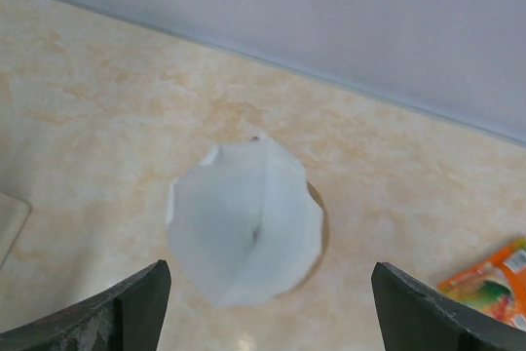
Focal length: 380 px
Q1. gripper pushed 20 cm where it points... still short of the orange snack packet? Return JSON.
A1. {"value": false}

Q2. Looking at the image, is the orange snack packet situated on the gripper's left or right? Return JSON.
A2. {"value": "right"}

